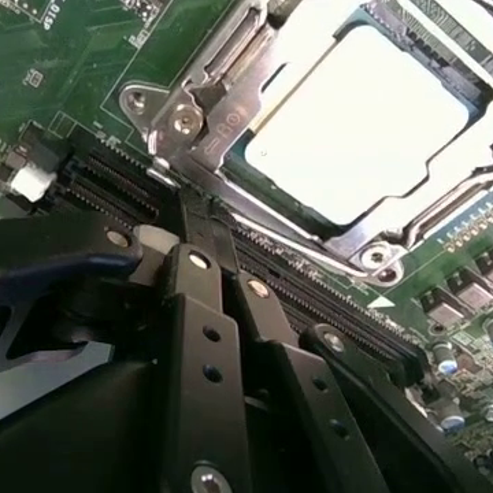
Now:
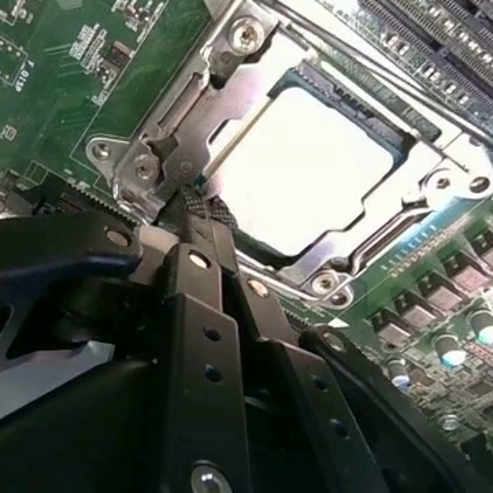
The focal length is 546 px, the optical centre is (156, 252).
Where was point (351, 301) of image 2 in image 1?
[400, 278]
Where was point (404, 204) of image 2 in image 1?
[473, 169]
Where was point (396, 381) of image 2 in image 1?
[442, 366]
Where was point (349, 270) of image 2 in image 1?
[404, 242]
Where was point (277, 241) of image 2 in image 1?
[324, 209]
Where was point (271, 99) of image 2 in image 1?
[337, 40]
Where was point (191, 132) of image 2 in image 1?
[241, 78]
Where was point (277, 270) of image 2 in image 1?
[323, 241]
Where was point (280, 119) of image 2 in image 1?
[344, 64]
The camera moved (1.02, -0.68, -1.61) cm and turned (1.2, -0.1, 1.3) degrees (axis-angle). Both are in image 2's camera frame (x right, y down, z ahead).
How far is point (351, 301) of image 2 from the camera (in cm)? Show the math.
Match in image 1: (400, 278)
Lens distortion: small
With the camera's turn undone = (400, 278) rotated by (-1.2, 0.1, -1.3) degrees = (402, 284)
Parallax in x = 402 − 351 = 51 px
Pixels from centre = 402 − 156 = 246 px
Depth = (focal length × move right − pixels from centre × move ahead) ÷ parallax = (546 × 1.02 − 246 × (-1.61)) ÷ 51 = (556.92 − (-396.06)) ÷ 51 = 952.98 ÷ 51 = 18.7 cm
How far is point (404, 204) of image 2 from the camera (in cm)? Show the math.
Match in image 1: (473, 169)
Lens distortion: small
With the camera's turn undone = (473, 169) rotated by (-1.2, 0.1, -1.3) degrees = (471, 173)
Parallax in x = 471 − 404 = 67 px
Pixels from centre = 471 − 156 = 315 px
Depth = (focal length × move right − pixels from centre × move ahead) ÷ parallax = (546 × 1.02 − 315 × (-1.61)) ÷ 67 = (556.92 − (-507.15)) ÷ 67 = 1064.07 ÷ 67 = 15.9 cm
